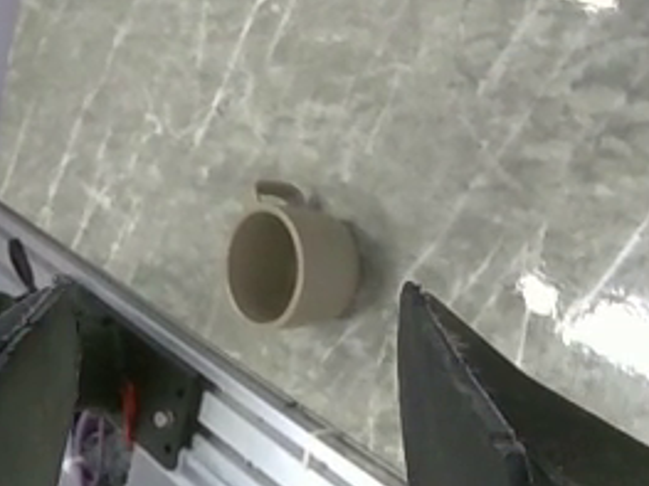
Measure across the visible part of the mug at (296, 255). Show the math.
Physical span ≈ 7.3 cm
Endpoints: (228, 249), (358, 262)
Apparent span = √((358 - 228)² + (262 - 249)²) = 131 px
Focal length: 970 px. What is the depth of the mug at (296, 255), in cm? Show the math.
Depth = focal length × physical span / apparent span = 970 × 7.3 / 131 = 54.1 cm
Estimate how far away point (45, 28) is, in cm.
82.4
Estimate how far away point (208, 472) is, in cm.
61.8
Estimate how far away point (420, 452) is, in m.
0.121
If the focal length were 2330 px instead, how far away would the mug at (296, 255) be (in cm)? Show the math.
Depth = focal length × physical span / apparent span = 2330 × 7.3 / 131 = 129.8 cm
